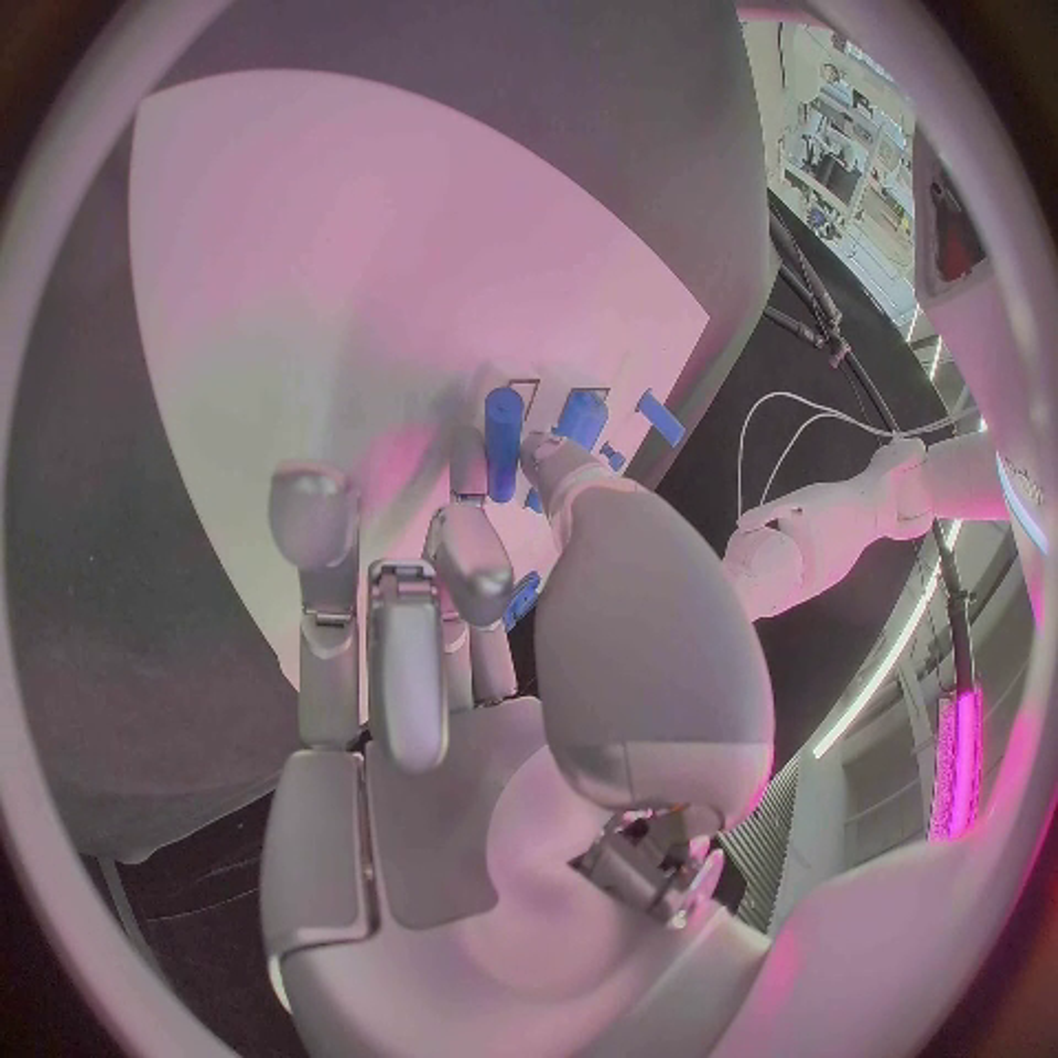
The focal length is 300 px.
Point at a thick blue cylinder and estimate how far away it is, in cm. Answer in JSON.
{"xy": [585, 413], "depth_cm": 13.7}
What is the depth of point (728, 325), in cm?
32.5
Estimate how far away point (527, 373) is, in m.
0.13
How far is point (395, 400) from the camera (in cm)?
9.3
